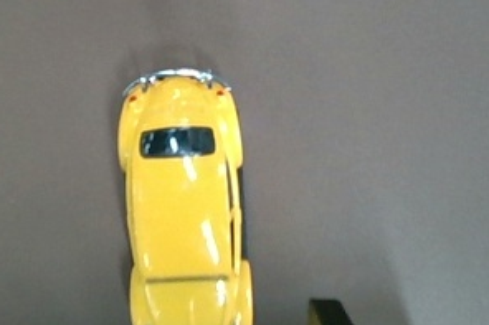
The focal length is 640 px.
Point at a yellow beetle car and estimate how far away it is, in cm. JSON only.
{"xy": [180, 127], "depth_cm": 22.8}
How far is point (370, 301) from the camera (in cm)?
25.8
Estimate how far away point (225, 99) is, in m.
0.239
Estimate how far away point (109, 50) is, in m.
0.252
